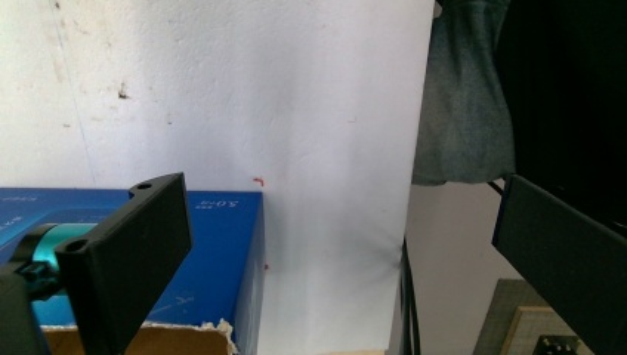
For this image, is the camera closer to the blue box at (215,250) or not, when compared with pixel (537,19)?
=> yep
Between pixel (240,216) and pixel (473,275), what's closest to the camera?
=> The nearer to the camera, of pixel (240,216) and pixel (473,275), is pixel (240,216).
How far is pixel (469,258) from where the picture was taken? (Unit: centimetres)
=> From the look of it, pixel (469,258) is 110.4 cm from the camera.
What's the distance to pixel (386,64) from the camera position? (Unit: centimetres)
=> From the lens, pixel (386,64) is about 27.2 cm away.
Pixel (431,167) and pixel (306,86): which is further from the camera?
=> Of pixel (431,167) and pixel (306,86), the one sitting further away is pixel (431,167).
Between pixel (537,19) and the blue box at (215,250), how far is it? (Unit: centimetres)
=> Taking depth into account, the blue box at (215,250) and pixel (537,19) are 34.9 cm apart.
